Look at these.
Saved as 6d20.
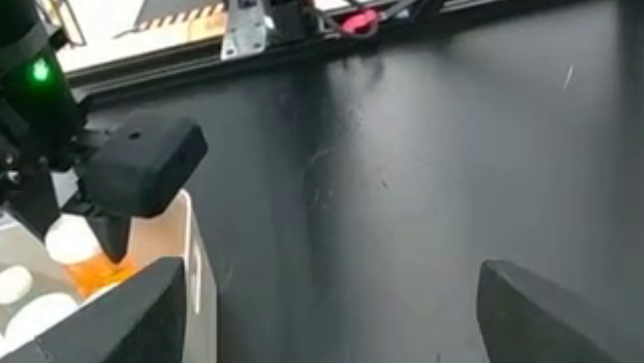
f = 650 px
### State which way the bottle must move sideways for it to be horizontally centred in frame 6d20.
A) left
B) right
B)

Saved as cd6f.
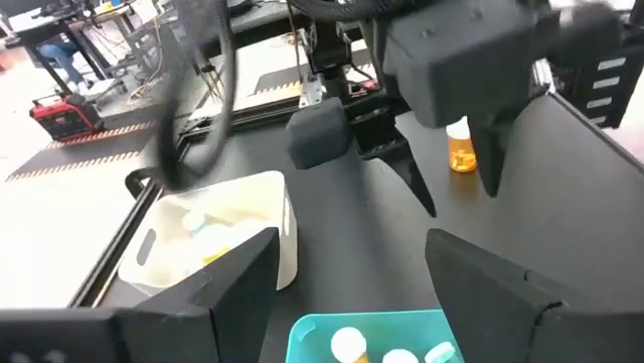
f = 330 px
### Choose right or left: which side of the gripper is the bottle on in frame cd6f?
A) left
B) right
B)

